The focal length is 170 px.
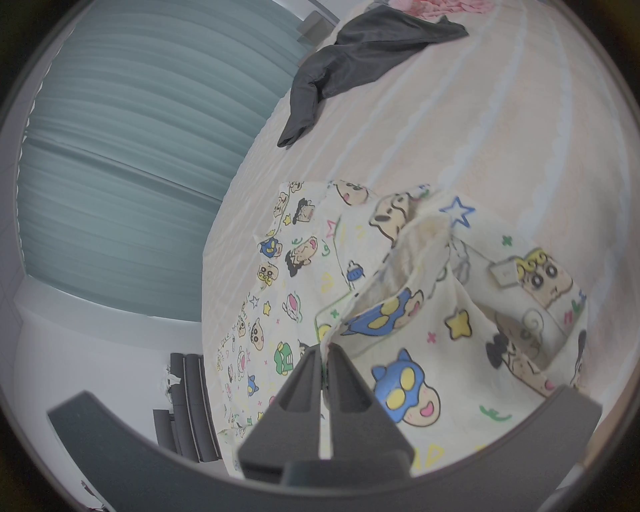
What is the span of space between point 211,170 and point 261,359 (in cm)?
144.4

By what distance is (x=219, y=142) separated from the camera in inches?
41.16

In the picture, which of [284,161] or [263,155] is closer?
[284,161]

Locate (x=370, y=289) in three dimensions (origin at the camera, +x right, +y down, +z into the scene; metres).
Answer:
(0.031, 0.020, 0.103)

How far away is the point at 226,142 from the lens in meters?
1.072

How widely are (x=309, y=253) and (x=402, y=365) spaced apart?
0.537 ft

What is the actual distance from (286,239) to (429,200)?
210 millimetres

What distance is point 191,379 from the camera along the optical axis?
134.0 centimetres

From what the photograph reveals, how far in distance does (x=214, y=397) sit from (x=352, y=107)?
2.886 ft

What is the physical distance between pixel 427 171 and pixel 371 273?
11.4 centimetres

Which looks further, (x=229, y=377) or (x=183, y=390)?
(x=183, y=390)

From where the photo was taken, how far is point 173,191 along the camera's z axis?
1.078 metres

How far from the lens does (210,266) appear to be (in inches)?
31.42

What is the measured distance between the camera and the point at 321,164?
0.897ft

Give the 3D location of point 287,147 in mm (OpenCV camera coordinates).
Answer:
(-90, -304, 429)

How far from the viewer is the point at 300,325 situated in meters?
0.195

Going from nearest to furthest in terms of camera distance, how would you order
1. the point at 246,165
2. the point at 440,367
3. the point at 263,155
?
the point at 440,367 < the point at 263,155 < the point at 246,165

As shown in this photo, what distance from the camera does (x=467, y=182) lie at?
0.364 ft

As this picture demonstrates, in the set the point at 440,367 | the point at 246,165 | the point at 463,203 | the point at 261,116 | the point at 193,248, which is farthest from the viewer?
the point at 193,248

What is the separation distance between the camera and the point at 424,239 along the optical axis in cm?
10.4

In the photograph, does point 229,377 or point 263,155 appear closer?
point 229,377

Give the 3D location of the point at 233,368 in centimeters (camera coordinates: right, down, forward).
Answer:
(-19.5, 25.5, 32.5)

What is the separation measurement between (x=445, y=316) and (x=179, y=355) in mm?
2425
